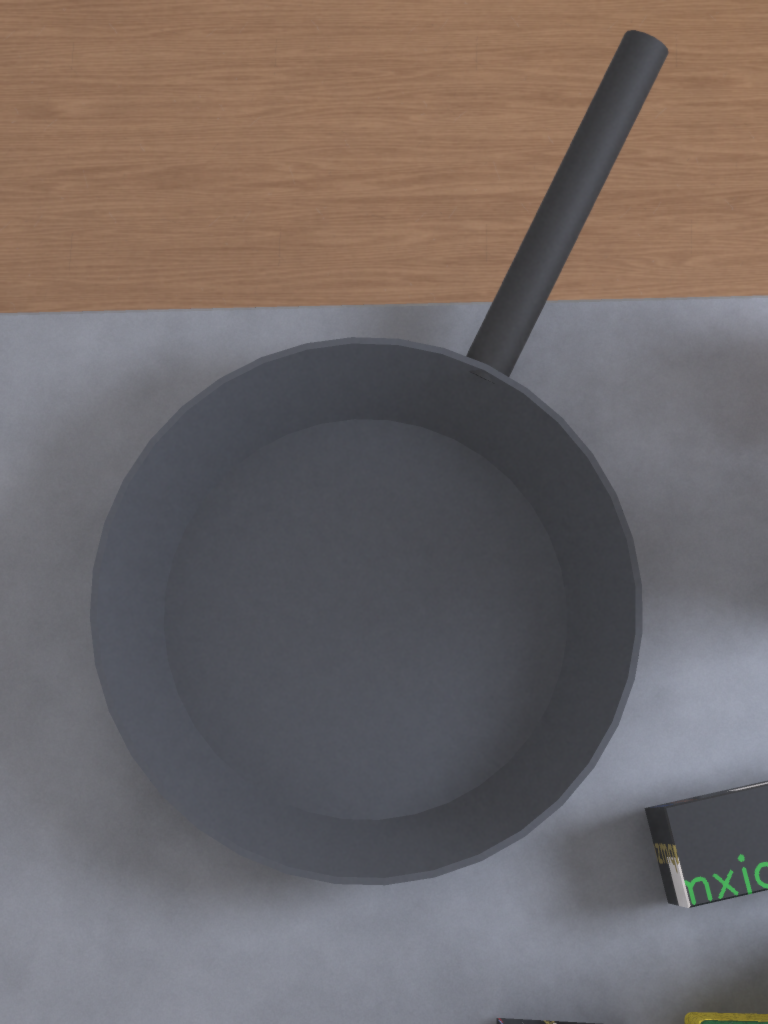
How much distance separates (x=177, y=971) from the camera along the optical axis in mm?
663

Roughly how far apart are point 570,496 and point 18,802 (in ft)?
0.933

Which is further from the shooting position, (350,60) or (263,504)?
(350,60)

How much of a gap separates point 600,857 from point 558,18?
1.358 m

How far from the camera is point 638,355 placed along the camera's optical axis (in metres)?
0.727

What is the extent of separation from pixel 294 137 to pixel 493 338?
115.6 centimetres

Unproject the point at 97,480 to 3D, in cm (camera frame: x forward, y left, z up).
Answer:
(70.7, 13.4, 1.5)

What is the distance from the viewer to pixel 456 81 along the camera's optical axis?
1.786m

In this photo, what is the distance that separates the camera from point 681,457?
717mm

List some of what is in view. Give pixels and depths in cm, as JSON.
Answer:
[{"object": "pan", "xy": [380, 582], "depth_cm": 69.7}]

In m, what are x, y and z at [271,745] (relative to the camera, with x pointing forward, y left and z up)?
(0.680, 0.051, -0.105)

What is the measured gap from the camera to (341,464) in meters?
0.708

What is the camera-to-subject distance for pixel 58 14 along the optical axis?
1.789 metres

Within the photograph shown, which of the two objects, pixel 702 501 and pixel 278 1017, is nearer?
pixel 278 1017

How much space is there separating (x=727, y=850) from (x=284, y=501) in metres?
0.251

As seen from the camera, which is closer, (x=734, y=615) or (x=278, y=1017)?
(x=278, y=1017)

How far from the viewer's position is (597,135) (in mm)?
679

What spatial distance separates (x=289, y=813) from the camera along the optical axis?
2.193ft
